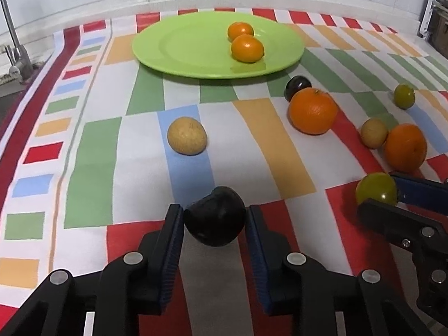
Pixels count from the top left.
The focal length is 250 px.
- After the tap at 17,55 and the dull yellow fruit at 186,135 trade places, the dull yellow fruit at 186,135 ends up on which side of where it started in the image, right or left?
Options: left | right
- left
- If the dark fruit at 216,220 is towed to the left on screen, is it being pulled toward the tap at 17,55?
Options: yes | no
- yes
- If the dark fruit at 216,220 and the tap at 17,55 were lined up directly in front of the lens without changing how far each is from it, which would stay fully visible, the dark fruit at 216,220 or the tap at 17,55?
Options: the tap | the dark fruit
- the dark fruit
- If the rule is 'grab the dark fruit at 216,220 unless it is farther from the camera than the tap at 17,55', should the dark fruit at 216,220 be grabbed?
Options: yes | no
- yes
